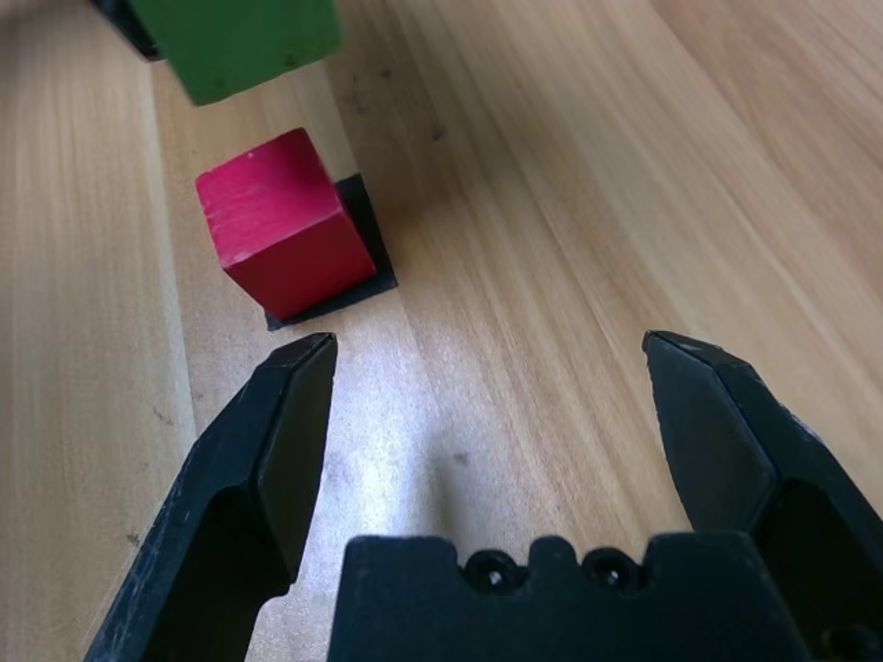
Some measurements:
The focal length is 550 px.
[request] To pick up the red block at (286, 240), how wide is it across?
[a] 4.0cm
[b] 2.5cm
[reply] [a]
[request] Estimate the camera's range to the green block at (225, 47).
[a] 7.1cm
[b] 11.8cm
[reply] [b]
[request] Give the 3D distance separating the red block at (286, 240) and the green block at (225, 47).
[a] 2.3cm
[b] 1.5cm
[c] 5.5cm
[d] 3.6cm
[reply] [c]
